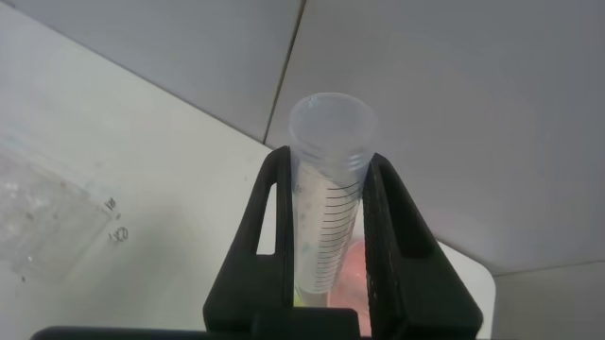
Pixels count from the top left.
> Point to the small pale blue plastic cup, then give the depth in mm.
no small pale blue plastic cup in view
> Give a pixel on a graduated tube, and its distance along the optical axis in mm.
[325, 222], 127 mm
